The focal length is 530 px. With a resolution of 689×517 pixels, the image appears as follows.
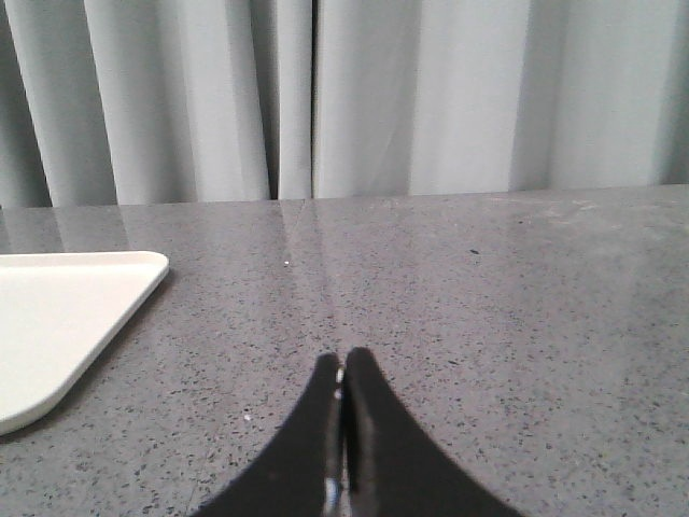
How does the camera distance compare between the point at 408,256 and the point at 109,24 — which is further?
the point at 109,24

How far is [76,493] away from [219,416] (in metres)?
0.068

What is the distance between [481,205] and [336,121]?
18.9 cm

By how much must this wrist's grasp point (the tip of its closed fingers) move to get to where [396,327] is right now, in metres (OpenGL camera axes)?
(0.033, -0.021, -0.224)

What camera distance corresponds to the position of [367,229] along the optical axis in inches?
20.64

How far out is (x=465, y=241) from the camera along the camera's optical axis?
0.481 metres

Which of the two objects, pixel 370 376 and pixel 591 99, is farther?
pixel 591 99

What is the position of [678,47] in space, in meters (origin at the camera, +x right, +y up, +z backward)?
(0.365, 0.214, -0.577)

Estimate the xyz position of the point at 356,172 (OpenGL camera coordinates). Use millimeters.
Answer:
(19, 88, -639)

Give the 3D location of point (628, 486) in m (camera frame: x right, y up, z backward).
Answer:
(0.115, -0.096, -0.214)

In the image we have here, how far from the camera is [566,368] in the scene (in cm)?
29.2

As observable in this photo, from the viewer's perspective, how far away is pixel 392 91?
0.627 metres

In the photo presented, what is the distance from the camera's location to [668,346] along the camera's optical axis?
0.308 m

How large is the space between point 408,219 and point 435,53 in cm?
20.5

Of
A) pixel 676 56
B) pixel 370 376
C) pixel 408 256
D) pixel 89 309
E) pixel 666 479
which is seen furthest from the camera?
pixel 676 56

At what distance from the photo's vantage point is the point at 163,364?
0.312m

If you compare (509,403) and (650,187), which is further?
(650,187)

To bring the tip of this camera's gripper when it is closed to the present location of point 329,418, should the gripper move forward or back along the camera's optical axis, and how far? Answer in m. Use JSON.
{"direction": "back", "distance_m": 0.032}

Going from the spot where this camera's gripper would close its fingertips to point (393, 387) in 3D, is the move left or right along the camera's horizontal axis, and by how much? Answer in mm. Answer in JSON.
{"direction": "right", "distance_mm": 25}

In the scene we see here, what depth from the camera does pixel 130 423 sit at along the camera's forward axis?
0.864ft

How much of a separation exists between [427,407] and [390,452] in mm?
201

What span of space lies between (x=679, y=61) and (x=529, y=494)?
56.1cm

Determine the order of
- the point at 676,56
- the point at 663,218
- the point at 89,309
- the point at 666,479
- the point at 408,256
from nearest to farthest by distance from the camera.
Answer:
the point at 666,479 < the point at 89,309 < the point at 408,256 < the point at 663,218 < the point at 676,56

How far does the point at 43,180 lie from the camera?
0.684m

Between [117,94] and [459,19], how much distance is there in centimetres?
39.1

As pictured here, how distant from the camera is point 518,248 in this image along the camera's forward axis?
0.461 metres

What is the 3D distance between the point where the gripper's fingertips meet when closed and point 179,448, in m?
0.162
